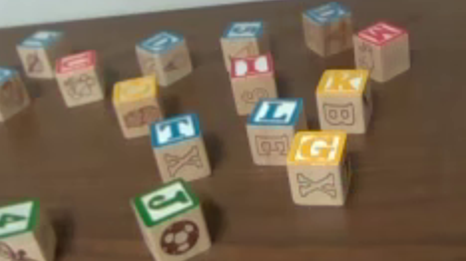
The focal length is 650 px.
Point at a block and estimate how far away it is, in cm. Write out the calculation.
Position in the image: (168, 208)
Edges: (158, 187), (187, 259)
Span in the image = sqrt((187 - 158)^2 + (259 - 187)^2) = 78 px
Real span: about 4.1 cm
Depth = focal length * real span / span in the image = 650 * 4.1 / 78 = 34.2 cm
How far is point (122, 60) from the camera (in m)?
0.552
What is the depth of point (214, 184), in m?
0.390
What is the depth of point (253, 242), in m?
0.343
